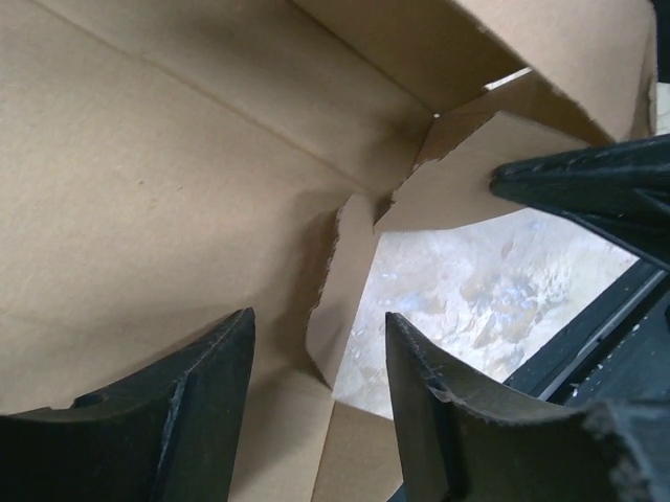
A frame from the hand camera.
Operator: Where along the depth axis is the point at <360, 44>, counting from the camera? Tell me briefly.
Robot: Approximately 177 mm.
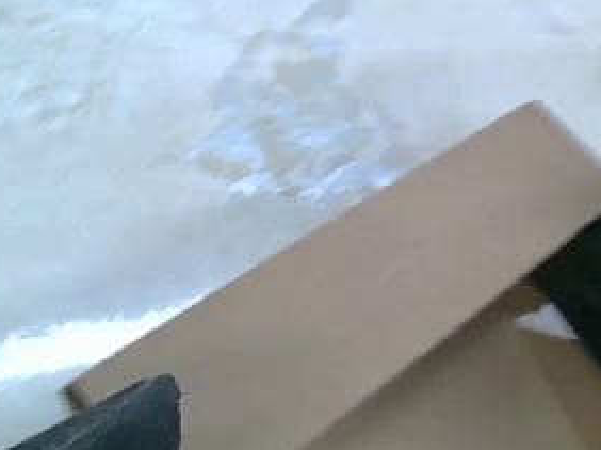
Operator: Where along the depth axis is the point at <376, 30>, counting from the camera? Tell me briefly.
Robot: Approximately 387 mm.
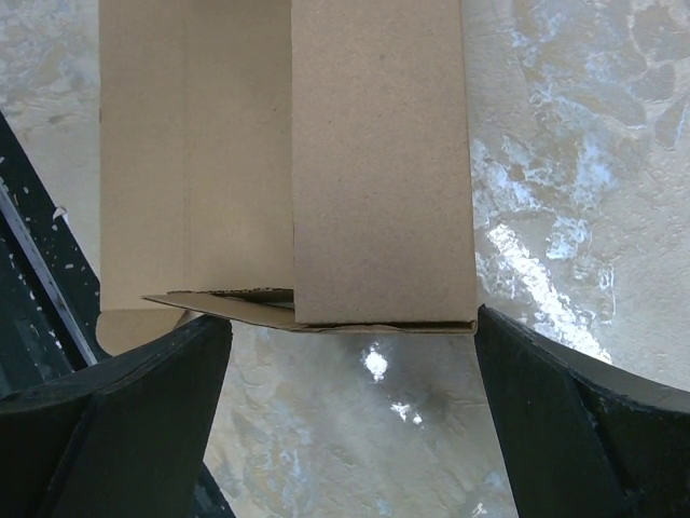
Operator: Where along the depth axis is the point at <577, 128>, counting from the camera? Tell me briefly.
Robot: Approximately 187 mm.
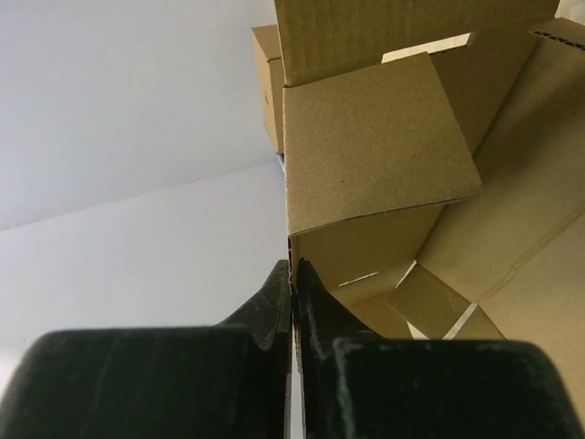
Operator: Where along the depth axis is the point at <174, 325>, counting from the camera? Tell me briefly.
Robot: Approximately 839 mm.
